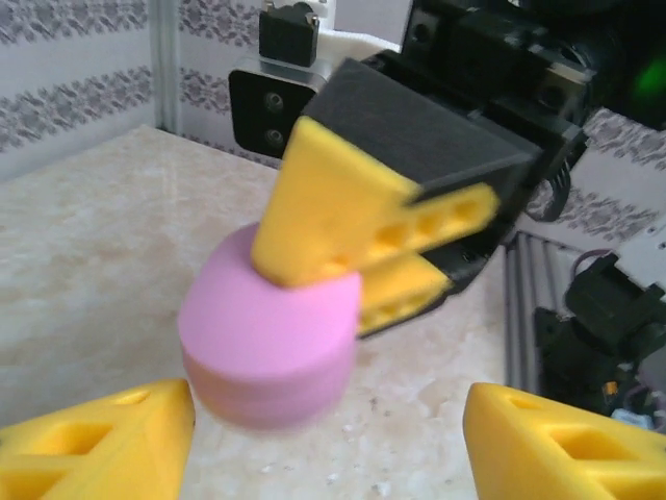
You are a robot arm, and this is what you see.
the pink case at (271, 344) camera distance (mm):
86
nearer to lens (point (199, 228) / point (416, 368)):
point (416, 368)
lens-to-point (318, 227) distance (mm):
93
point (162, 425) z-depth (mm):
74
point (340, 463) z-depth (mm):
348
